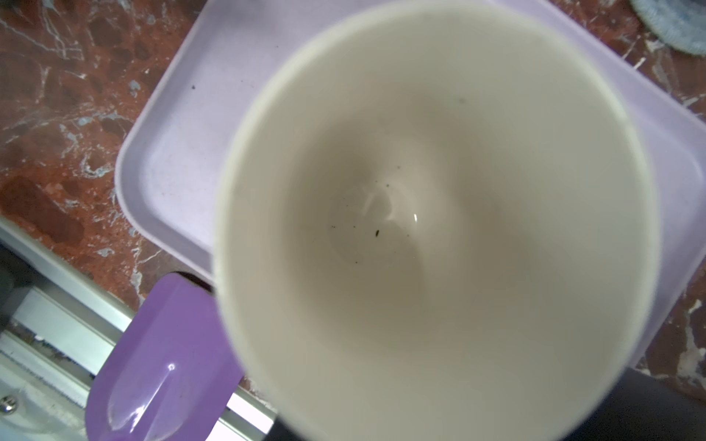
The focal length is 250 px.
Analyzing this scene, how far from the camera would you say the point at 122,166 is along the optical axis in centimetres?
13.4

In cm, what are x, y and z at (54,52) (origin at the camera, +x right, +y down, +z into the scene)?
(-16.8, -9.3, 14.5)

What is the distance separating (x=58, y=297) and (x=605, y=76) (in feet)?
1.156

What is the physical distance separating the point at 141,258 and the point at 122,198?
0.119 feet

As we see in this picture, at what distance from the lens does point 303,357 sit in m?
0.052

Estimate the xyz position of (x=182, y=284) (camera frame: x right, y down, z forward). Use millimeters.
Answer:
(-94, 34, 145)

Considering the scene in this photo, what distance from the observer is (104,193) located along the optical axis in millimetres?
148

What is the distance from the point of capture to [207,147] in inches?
5.73

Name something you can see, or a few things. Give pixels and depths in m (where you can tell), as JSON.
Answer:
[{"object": "light blue cup", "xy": [420, 210]}, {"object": "purple spatula", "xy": [164, 363], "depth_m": 0.135}]

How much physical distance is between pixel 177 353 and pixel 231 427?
0.059m

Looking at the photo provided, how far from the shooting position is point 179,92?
0.141 meters

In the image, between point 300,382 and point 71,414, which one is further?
point 71,414

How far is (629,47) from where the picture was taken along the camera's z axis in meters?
0.156

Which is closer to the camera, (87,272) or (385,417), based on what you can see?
(385,417)

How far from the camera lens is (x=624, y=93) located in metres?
0.151

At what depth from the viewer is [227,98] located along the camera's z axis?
0.145m

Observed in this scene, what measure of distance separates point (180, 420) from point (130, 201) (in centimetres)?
11.4
